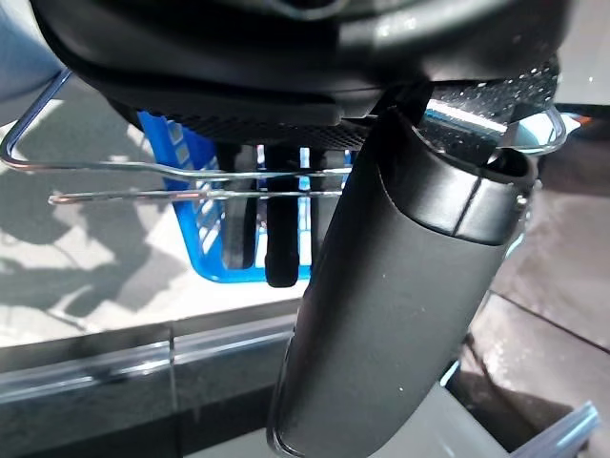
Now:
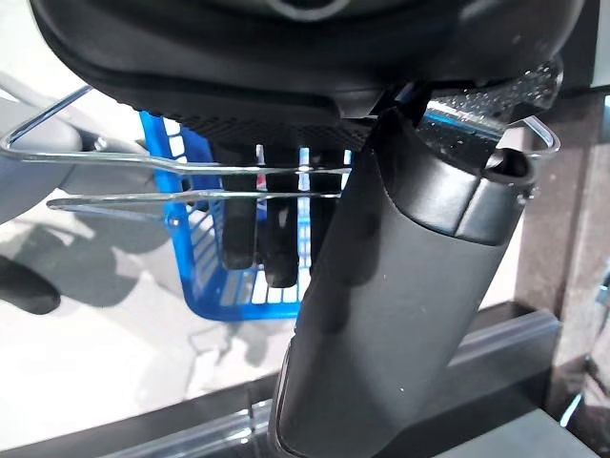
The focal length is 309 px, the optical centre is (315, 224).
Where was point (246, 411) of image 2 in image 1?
[166, 343]
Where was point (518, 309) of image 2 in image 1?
hidden
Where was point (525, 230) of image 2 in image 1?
hidden
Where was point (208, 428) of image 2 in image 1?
[123, 356]
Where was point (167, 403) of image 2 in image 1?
[80, 329]
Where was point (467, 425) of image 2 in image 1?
hidden
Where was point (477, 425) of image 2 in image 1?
hidden
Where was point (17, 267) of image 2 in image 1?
out of view
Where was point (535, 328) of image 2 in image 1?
hidden
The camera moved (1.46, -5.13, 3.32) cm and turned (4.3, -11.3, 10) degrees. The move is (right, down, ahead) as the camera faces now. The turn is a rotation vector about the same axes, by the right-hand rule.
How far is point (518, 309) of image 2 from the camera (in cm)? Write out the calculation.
In image 1: hidden, so can't triangulate
Estimated depth: about 97.1 cm
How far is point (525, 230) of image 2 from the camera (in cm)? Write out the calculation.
In image 1: hidden, so can't triangulate
Estimated depth: about 93.2 cm
